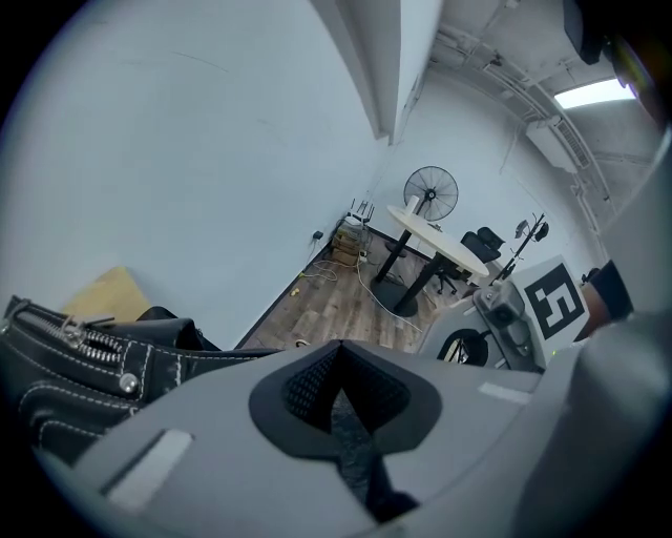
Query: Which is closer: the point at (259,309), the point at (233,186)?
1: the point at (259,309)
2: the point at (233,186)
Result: 2
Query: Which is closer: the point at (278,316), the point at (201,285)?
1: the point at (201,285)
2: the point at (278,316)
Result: 1
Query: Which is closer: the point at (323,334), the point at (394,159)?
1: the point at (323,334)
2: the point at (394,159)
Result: 1
